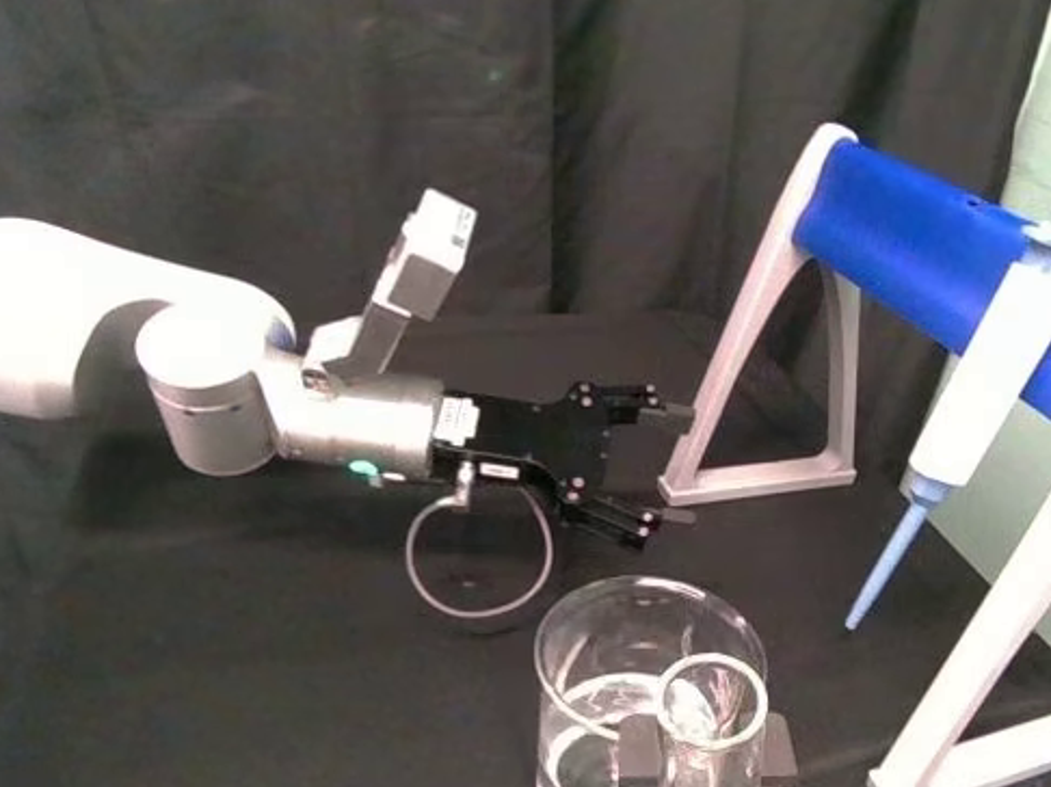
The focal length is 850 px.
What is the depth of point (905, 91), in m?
0.87
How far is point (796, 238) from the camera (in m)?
0.55
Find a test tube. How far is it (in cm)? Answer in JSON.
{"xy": [714, 705], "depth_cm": 14.6}
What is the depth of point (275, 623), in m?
0.50
